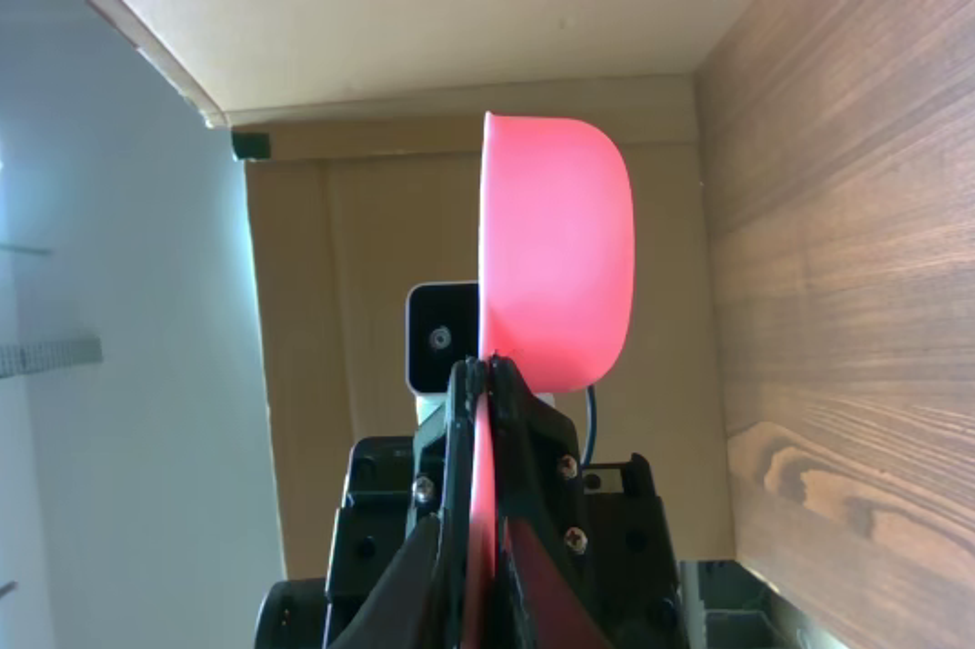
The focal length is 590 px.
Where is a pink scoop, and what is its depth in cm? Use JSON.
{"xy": [555, 180], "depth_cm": 13.0}
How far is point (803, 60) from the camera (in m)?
0.67
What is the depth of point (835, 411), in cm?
65.9
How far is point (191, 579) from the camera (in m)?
2.35
